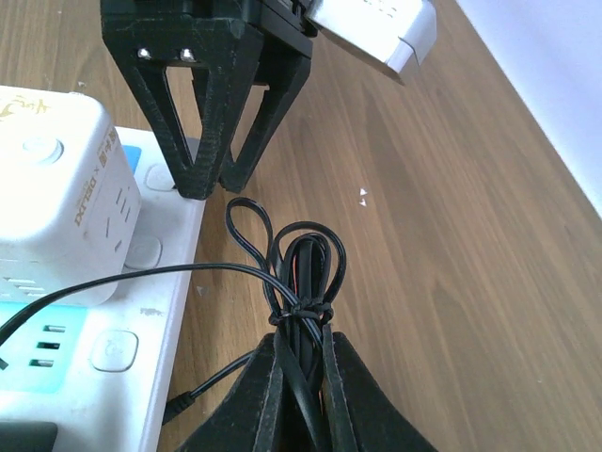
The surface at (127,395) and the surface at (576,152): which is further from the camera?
the surface at (576,152)
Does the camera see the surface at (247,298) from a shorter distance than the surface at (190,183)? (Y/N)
N
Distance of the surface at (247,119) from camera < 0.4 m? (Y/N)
Y
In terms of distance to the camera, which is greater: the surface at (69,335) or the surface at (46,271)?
the surface at (69,335)
